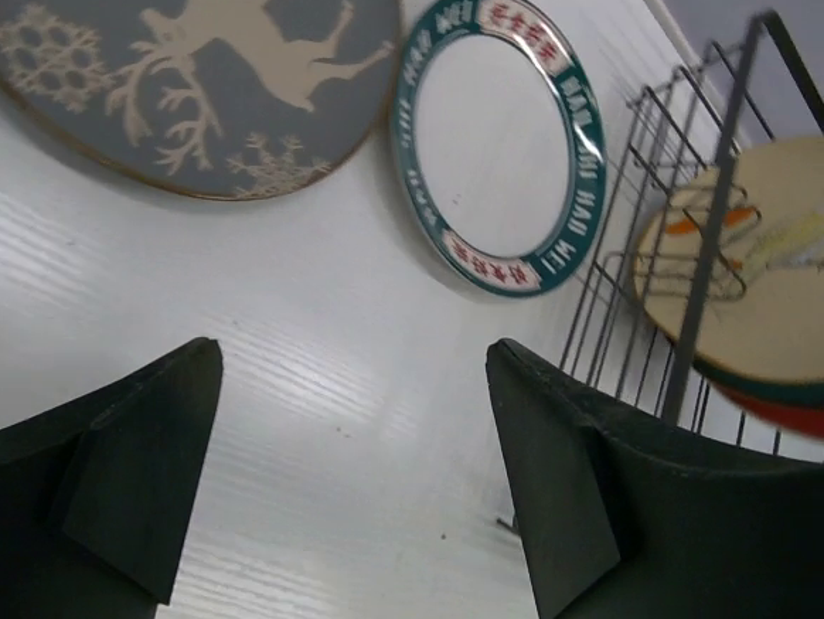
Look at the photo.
**Question:** Suppose a half-photo thumbnail must include the grey round deer-patterned plate at (218, 70). Which half, left or right, should it show? Return JSON.
**Answer:** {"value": "left"}

**Question:** If the robot shifts sideways to the camera's left, does it go away from or toward the grey round deer-patterned plate at (218, 70)? Return JSON.
**Answer:** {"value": "toward"}

